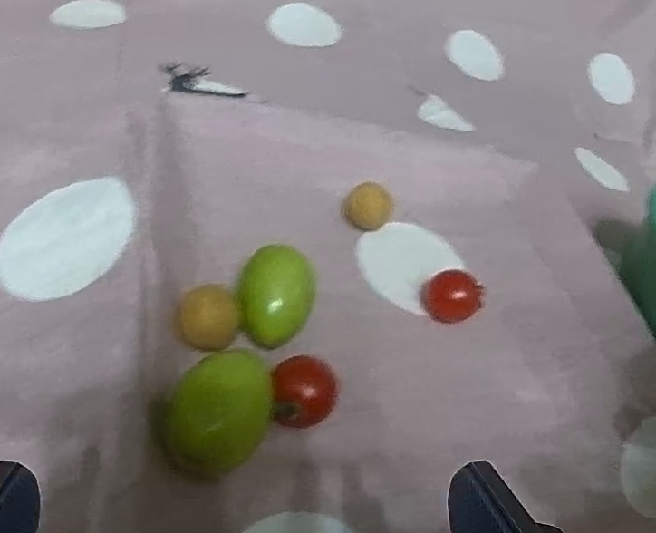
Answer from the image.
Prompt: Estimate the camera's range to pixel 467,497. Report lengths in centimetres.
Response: Depth: 10.5 cm.

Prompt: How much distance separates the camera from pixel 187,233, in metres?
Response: Looks like 0.257 m.

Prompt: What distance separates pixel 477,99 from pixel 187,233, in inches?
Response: Best guess: 14.9 in.

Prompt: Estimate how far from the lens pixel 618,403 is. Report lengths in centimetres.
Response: 26.3 cm.

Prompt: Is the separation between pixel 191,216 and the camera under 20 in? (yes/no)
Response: Yes

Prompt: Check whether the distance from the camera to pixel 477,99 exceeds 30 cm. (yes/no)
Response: Yes

